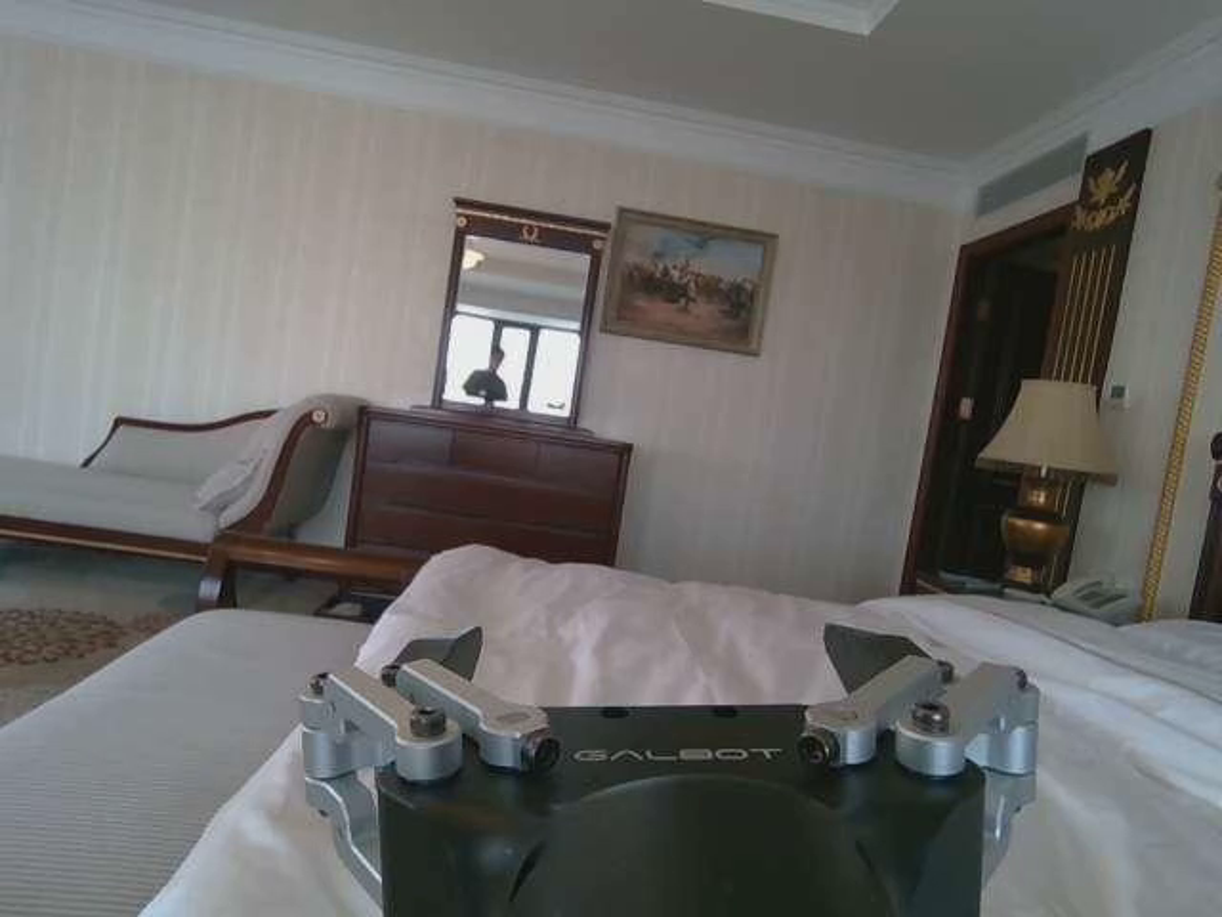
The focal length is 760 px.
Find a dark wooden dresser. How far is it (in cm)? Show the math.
Position in the image: (443, 478)
Edges: (354, 476), (622, 506)
Apparent size = √((622 − 354)² + (506 − 476)²) = 270 px
True size ≈ 113.9 cm
Distance = focal length × true size / apparent size = 760 × 113.9 / 270 = 320.6 cm
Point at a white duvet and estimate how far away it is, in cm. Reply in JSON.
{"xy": [1117, 835], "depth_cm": 78.9}
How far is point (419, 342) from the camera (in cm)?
362.5
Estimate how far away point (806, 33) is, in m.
2.808
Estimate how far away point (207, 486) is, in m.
3.008
